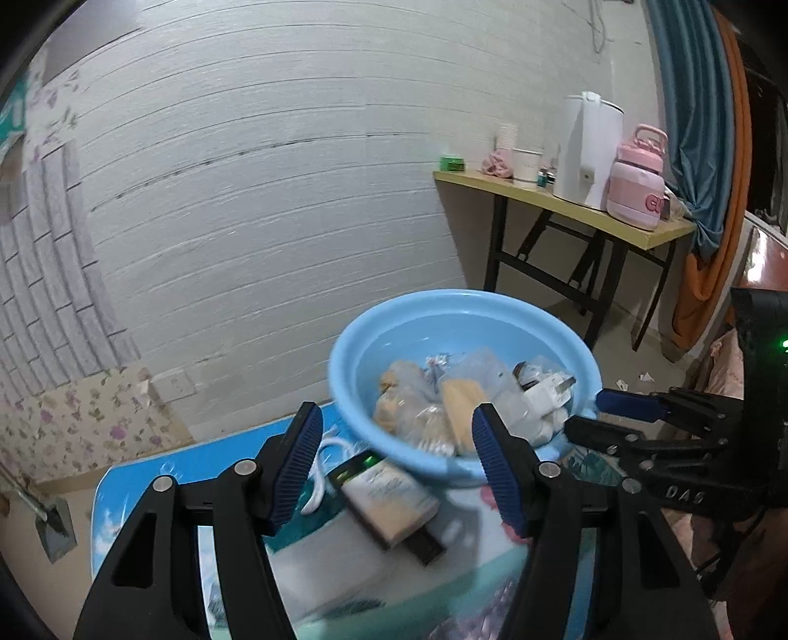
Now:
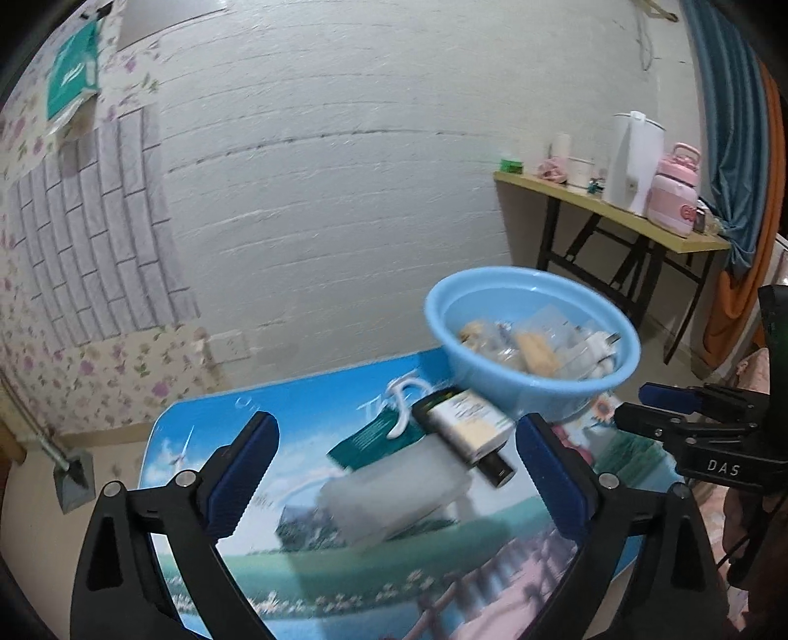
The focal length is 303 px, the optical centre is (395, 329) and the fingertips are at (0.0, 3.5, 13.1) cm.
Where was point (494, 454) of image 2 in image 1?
[420, 532]
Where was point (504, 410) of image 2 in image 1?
[427, 484]
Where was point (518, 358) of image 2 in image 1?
[442, 420]
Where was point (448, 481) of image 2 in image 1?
[366, 567]
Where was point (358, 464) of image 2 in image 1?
[277, 544]
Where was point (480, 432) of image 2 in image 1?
[397, 517]
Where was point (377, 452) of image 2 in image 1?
[293, 531]
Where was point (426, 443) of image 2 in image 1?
[341, 523]
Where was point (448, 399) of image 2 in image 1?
[364, 471]
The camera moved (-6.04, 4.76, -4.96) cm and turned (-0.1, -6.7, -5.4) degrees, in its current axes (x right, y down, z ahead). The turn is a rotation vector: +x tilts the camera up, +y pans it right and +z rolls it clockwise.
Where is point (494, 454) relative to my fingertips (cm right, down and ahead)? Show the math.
In image 1: (420, 532)
Lens distortion: too large to triangulate
Depth by eye: about 24.2 cm
Right of the camera: about 8.8 cm
Down from the camera: about 11.1 cm
Offset = (right, down, depth) - fingertips = (8.8, 11.1, 24.2) - (0.0, 3.5, 13.1) = (8.8, 7.6, 11.1) cm
Between the fingers? no
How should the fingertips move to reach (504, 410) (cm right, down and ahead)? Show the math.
In image 1: (427, 484)
Lens distortion: too large to triangulate
Depth by eye: about 28.2 cm
Right of the camera: about 10.9 cm
Down from the camera: about 8.1 cm
Offset = (right, down, depth) - fingertips = (10.9, 8.1, 28.2) - (0.0, 3.5, 13.1) = (10.9, 4.6, 15.1) cm
Between the fingers? no
